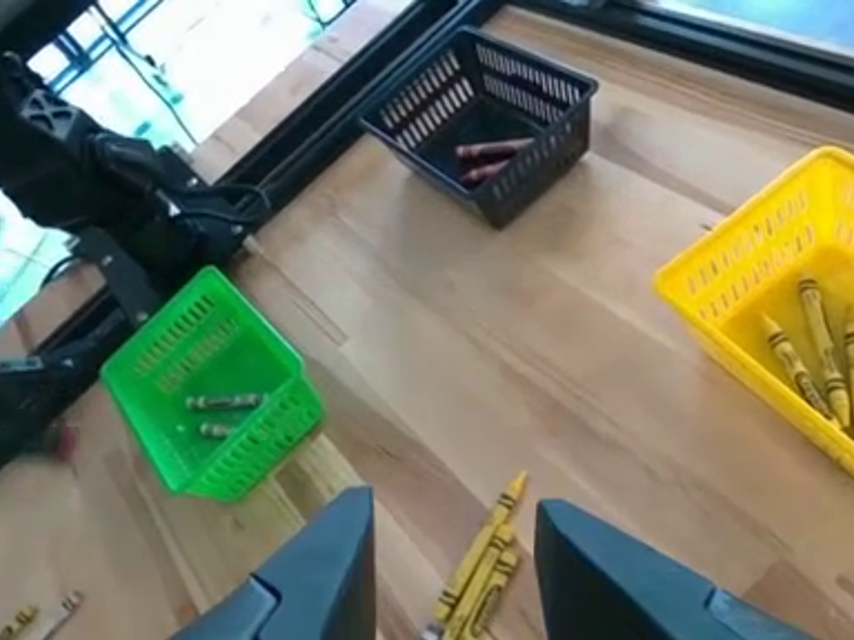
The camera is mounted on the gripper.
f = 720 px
> For someone looking through this camera's viewfinder, is the yellow-gold crayon at (852, 334) on their right or left?
right
> Would the yellow-gold crayon at (852, 334) have to move rightward in the picture to reach its centre?
no
